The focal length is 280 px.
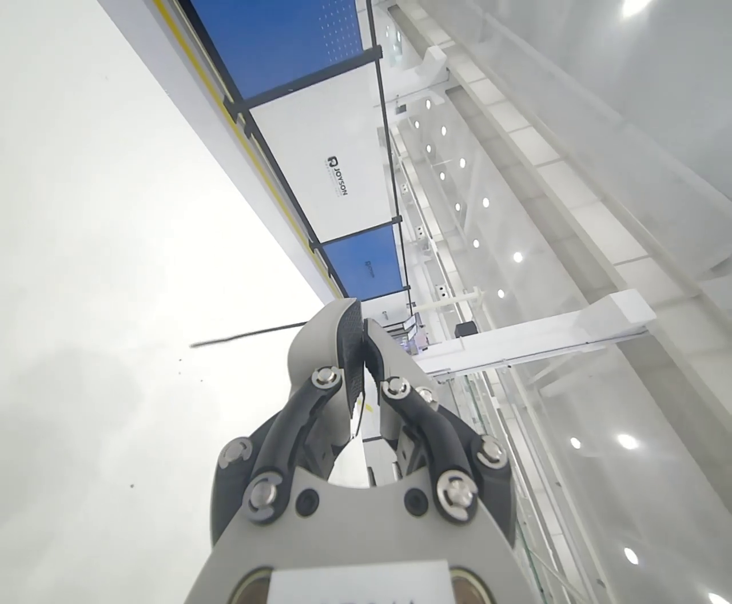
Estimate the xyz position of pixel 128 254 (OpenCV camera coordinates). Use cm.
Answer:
(-18.4, -5.1, 20.2)

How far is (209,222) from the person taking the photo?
31.0 cm

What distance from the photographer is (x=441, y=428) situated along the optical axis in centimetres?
7.4

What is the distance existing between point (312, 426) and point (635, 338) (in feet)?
12.147

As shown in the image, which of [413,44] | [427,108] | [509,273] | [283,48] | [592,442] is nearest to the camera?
[283,48]

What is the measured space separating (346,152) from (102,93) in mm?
1929

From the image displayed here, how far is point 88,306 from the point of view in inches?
6.52

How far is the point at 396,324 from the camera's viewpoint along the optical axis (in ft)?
13.167

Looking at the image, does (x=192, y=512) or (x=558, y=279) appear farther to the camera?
(x=558, y=279)

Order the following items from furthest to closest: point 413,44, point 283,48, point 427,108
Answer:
1. point 427,108
2. point 413,44
3. point 283,48

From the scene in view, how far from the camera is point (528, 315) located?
3.947 meters

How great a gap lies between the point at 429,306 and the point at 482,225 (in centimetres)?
178.1

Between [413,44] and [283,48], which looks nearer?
[283,48]

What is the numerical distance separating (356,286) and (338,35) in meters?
2.126

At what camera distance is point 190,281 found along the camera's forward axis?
260mm

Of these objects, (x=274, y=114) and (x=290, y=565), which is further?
(x=274, y=114)

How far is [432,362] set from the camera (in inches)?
136.62

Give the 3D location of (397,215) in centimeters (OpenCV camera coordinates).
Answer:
(33.0, -94.5, 237.1)

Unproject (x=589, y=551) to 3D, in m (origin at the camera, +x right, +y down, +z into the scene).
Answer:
(3.011, 3.076, 3.247)

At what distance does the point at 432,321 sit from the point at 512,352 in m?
1.801

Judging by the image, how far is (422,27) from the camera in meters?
4.618

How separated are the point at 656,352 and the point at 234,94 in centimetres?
418.0

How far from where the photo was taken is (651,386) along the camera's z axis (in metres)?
2.560
